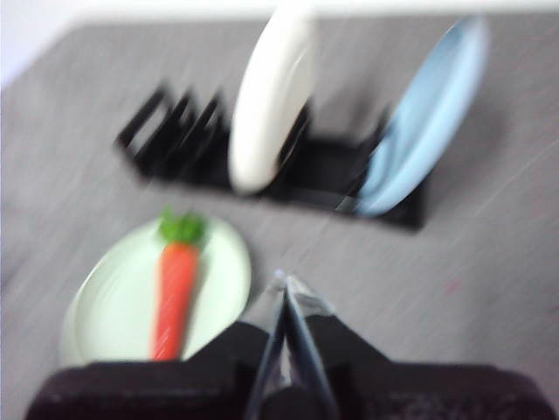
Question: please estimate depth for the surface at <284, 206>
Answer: Approximately 0.509 metres.

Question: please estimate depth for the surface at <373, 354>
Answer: Approximately 0.083 metres.

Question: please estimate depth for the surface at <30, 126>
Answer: Approximately 0.736 metres.

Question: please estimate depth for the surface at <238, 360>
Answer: Approximately 0.077 metres.

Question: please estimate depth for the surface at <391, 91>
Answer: Approximately 0.604 metres.

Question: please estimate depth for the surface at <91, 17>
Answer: Approximately 1.003 metres.

